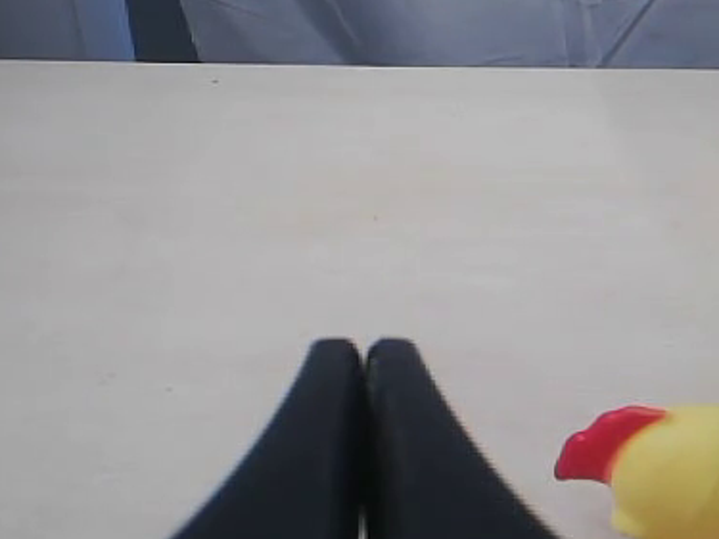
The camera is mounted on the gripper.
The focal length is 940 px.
How far are the fingers' ends from the gripped rubber chicken near (710, 484) in cm? 21.7
